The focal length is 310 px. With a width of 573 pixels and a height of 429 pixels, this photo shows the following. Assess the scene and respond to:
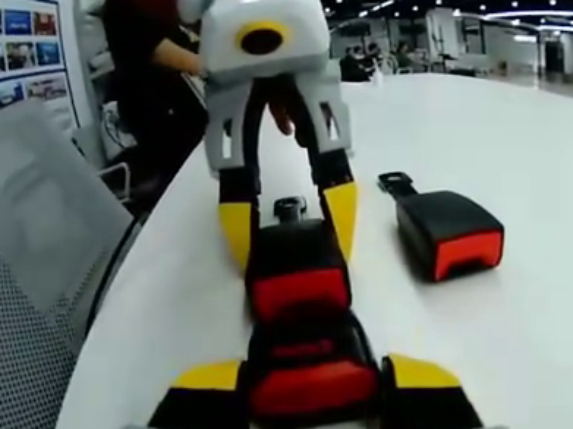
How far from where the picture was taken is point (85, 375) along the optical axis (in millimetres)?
136

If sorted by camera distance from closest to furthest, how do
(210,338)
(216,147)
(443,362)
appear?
(443,362) < (210,338) < (216,147)

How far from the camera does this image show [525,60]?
3.953 metres

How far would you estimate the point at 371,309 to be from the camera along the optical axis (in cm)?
15.2

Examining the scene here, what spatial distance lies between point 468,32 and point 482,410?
652.7cm

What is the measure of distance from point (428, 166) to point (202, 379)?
0.993ft

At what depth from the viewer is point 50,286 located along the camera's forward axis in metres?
0.182

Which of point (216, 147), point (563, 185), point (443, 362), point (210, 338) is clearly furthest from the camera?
point (563, 185)

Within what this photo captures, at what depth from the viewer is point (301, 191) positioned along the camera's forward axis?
0.303 metres

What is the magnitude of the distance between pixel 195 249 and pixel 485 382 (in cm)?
21.8

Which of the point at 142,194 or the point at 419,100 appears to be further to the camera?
the point at 142,194

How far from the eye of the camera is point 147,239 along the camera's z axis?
0.277 m

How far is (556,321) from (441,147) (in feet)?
0.960

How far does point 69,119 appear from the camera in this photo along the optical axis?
158.9 centimetres

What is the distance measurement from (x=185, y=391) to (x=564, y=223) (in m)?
0.269

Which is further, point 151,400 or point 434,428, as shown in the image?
point 151,400

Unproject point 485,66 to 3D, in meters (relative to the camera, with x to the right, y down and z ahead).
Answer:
(3.616, -2.801, 4.378)

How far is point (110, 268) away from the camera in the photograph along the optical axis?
239 millimetres

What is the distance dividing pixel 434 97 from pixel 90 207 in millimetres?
805

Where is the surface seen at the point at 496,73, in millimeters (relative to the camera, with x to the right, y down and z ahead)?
(3817, -2676, 4341)

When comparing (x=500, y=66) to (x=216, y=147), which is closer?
(x=216, y=147)

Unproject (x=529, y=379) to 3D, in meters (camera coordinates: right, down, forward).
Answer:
(0.104, 0.071, 0.088)

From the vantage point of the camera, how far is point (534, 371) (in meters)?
0.090
